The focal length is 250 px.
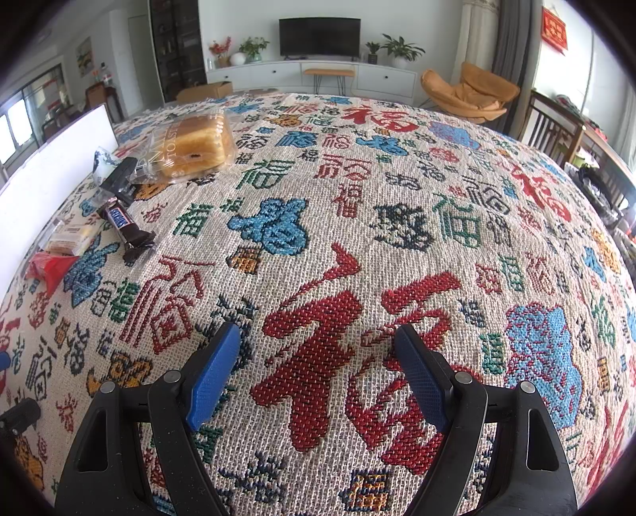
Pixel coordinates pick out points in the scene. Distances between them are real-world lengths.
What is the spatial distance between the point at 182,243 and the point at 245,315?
0.078 meters

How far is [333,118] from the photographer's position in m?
0.307

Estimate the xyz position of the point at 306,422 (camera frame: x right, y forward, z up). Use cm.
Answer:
(-0.4, 9.1, -7.0)

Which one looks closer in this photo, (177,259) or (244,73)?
(177,259)

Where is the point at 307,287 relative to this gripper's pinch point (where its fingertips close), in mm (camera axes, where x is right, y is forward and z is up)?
(-5, 5, 23)

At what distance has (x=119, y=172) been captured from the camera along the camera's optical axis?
183mm

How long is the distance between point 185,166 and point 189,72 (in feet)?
10.584

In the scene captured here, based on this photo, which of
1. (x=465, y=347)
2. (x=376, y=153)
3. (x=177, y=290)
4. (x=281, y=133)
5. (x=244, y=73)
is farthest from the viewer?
(x=244, y=73)

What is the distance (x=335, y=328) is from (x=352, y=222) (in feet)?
0.261

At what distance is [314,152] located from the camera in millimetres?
231

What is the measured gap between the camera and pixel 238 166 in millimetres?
221

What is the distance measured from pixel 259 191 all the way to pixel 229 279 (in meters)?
0.085

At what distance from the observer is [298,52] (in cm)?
189.8

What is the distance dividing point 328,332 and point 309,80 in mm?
2683

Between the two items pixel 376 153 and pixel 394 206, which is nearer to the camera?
pixel 394 206

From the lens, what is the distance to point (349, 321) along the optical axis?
122 mm

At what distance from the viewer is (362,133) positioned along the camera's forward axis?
264 millimetres

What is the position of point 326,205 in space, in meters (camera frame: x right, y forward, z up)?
(0.008, 0.178, 0.043)

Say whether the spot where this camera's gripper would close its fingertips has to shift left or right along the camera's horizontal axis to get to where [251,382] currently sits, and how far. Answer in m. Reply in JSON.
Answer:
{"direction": "left", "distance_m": 0.031}

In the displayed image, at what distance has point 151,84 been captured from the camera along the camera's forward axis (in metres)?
2.284

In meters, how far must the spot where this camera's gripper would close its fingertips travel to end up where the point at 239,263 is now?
0.062

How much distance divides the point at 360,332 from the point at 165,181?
8.53 inches

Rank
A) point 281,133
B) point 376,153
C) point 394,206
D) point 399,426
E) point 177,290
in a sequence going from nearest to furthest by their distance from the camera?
point 399,426 < point 177,290 < point 394,206 < point 376,153 < point 281,133

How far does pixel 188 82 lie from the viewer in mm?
2125

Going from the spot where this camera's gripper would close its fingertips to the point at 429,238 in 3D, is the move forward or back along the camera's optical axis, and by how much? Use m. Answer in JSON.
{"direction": "forward", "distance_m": 0.030}

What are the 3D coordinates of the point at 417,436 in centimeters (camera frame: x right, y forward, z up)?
(4.7, 8.4, -7.9)

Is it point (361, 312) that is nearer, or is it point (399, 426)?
point (399, 426)
